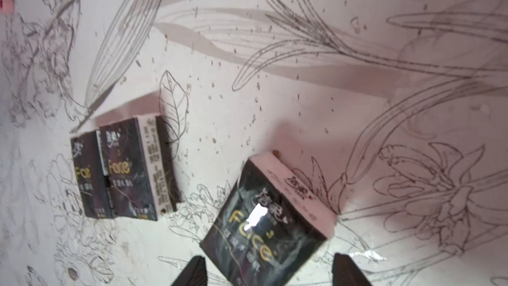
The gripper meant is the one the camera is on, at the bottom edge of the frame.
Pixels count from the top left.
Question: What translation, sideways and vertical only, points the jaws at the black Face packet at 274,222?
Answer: Right: 0.001 m, up: 0.004 m

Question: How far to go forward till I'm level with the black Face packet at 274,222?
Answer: 0.018 m

